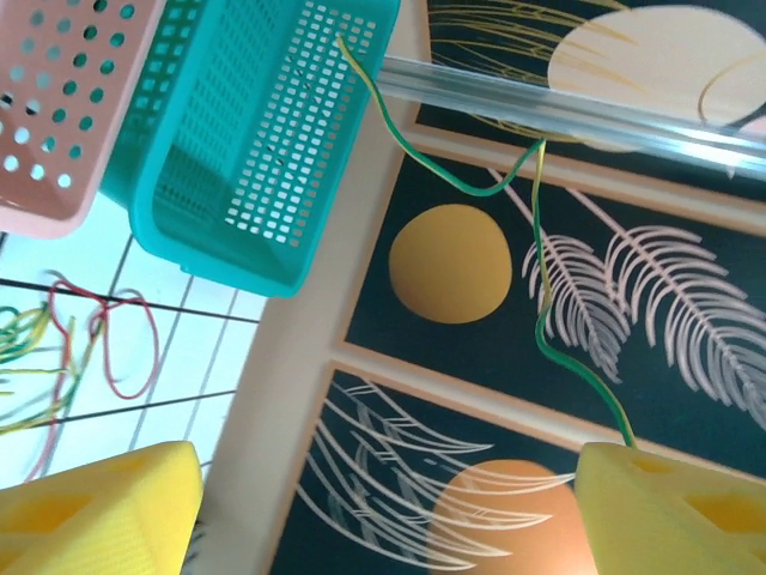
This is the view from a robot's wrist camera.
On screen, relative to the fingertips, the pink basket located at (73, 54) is higher.
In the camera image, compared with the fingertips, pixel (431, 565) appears lower.
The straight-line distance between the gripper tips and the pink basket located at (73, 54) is 10.2 in.
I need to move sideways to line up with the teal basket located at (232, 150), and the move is 5.9 in left.
